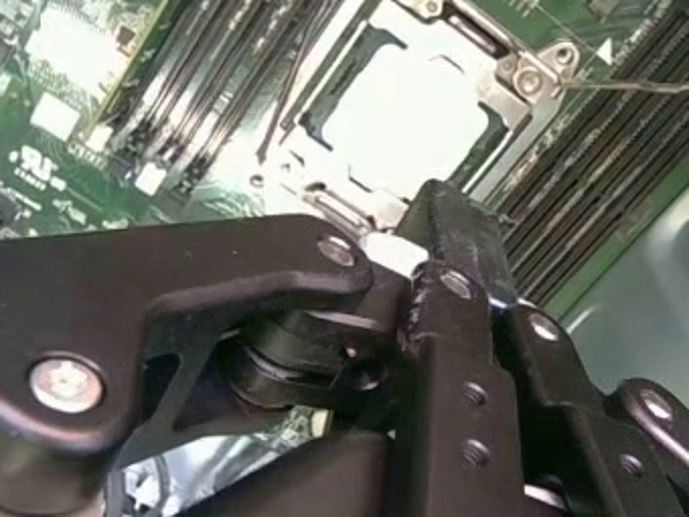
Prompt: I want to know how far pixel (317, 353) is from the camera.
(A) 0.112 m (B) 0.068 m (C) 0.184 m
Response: A

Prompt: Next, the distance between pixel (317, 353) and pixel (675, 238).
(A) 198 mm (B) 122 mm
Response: A

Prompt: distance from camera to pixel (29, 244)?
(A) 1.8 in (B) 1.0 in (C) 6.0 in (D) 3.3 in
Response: D

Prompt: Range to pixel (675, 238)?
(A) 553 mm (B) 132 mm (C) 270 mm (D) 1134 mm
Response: C

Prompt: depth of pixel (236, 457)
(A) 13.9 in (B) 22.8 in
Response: A

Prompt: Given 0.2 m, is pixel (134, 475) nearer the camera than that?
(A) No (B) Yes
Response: A

